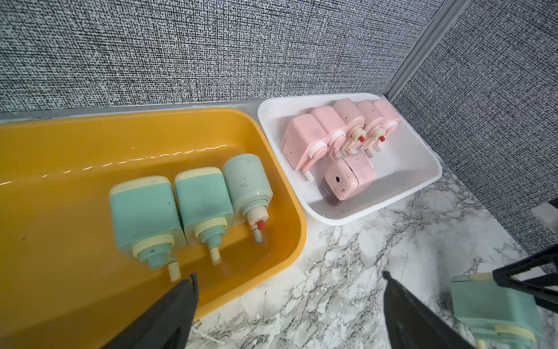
The side offset from the fingertips to the mint green sharpener at x=146, y=221 works out to 13 cm left.
Measured from the fingertips, the yellow tray at x=76, y=290 is 25 cm away.
For the fingertips to be even with the mint green sharpener at x=146, y=221, the arm must advance 9 cm.
